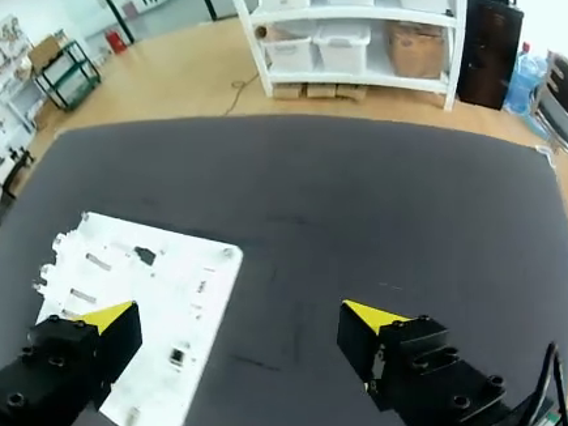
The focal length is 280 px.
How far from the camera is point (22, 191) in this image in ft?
1.663

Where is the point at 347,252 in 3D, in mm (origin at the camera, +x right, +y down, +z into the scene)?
(69, 42, 290)

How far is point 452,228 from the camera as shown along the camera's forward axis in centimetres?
27.9

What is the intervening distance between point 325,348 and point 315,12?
1314 mm

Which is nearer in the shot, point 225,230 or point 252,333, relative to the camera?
point 252,333

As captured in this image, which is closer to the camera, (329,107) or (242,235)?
(242,235)

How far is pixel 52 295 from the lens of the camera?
12.30 inches

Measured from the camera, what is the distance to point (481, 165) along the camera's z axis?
1.014 feet

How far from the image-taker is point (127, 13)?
7.774 ft

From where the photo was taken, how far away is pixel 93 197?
1.355 ft

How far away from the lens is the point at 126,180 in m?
0.415

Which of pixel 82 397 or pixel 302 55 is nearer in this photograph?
pixel 82 397

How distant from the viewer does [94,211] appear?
396 millimetres

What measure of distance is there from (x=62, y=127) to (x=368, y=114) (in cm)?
292.0

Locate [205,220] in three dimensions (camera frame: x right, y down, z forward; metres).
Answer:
(-0.100, 0.009, 0.343)

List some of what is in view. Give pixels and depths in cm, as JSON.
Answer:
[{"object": "board", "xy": [203, 264], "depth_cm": 30.2}]

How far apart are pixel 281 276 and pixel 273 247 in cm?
3.5

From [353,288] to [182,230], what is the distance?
22.2cm
